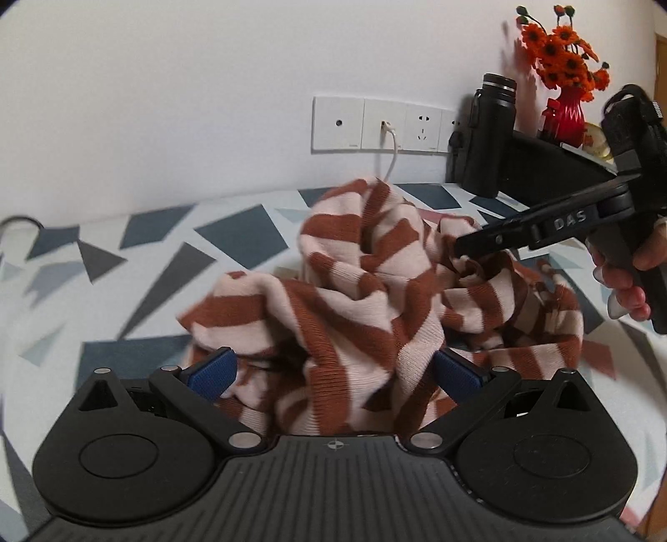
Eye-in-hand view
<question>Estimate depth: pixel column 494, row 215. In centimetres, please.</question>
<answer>Its depth is about 45.4 cm.</answer>
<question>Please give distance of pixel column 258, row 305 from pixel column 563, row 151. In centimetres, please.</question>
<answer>Around 58.8 cm, point to point.</answer>
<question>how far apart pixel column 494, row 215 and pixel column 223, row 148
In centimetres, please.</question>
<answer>Around 43.5 cm.</answer>
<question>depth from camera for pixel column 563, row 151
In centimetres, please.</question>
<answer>Looks like 42.3 cm.</answer>
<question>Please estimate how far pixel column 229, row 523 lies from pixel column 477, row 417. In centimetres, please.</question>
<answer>It comes to 5.9 cm.</answer>
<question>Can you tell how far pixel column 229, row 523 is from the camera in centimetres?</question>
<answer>It's 3.5 cm away.</answer>
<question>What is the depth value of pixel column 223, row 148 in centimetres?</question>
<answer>Its depth is about 40.0 cm.</answer>
